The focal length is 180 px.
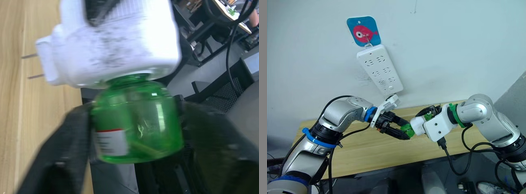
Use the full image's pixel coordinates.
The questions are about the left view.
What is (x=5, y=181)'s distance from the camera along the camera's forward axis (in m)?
0.20

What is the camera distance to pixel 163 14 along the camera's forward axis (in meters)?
0.07

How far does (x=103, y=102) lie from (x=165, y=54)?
0.116 ft

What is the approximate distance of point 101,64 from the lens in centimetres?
7.1

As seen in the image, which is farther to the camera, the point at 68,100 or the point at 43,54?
the point at 68,100

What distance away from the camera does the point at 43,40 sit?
8.1 centimetres

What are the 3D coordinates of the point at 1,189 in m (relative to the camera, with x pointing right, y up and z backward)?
(-0.144, -0.104, -0.199)

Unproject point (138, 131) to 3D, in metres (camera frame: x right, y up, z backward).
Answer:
(0.004, -0.016, -0.084)

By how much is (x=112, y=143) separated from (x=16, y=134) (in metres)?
0.21

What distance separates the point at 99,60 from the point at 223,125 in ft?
0.18

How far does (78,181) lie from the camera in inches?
2.65

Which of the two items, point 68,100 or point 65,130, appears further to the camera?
point 68,100

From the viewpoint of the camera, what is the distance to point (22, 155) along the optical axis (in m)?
0.23

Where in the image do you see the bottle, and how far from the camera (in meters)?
[137, 123], 0.083 meters

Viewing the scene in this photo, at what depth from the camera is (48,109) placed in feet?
0.91

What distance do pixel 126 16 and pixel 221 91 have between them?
513 millimetres

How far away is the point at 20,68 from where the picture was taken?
11.23 inches

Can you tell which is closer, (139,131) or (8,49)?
(139,131)
